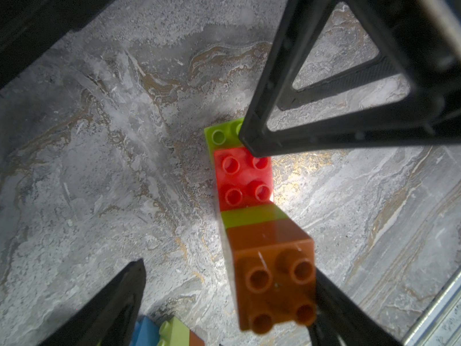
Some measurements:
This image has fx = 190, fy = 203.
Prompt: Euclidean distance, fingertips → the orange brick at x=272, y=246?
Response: 1.4 in

